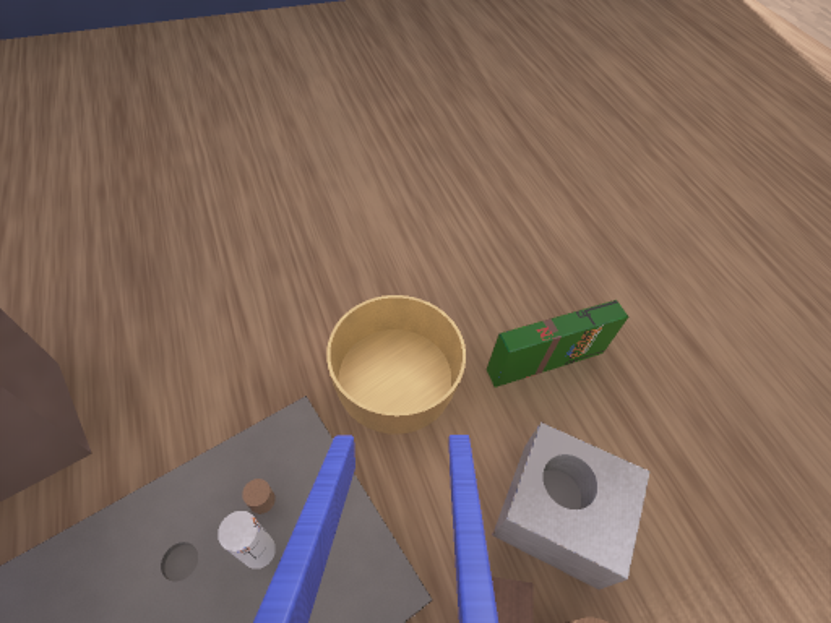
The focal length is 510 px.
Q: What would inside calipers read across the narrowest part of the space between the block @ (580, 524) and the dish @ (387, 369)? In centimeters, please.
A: 5.2 cm
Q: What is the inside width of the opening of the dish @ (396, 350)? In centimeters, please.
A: 8.2 cm
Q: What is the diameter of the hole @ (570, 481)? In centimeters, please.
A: 2.9 cm
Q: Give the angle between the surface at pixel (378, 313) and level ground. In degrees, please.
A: 85 degrees
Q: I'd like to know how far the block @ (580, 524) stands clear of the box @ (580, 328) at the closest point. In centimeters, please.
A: 4.4 cm
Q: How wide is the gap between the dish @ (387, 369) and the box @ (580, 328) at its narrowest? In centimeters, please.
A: 2.0 cm
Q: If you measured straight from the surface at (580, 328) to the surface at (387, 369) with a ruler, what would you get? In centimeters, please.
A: 12.9 cm
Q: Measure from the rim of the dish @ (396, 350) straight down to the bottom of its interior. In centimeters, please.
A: 3.4 cm
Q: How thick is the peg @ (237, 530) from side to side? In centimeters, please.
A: 1.7 cm
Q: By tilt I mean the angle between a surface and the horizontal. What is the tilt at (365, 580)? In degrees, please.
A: 0 degrees
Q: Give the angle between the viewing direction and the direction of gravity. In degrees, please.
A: 35 degrees
